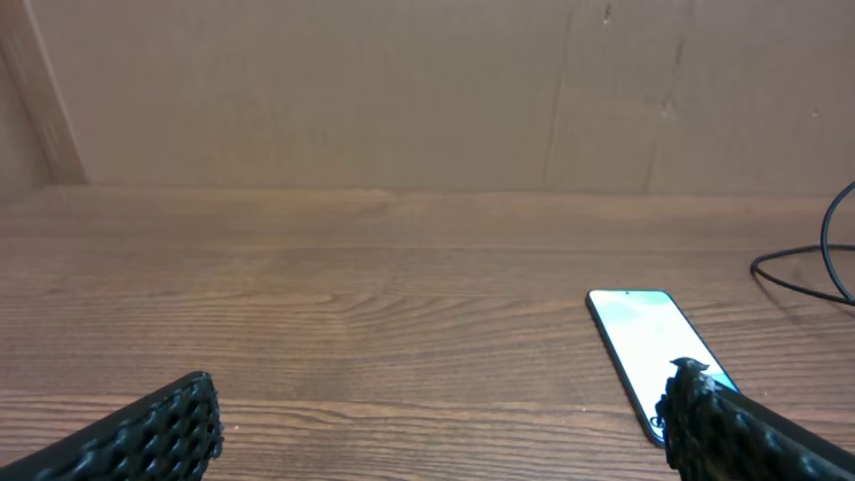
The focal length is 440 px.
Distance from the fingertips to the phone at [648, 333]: 32 cm.
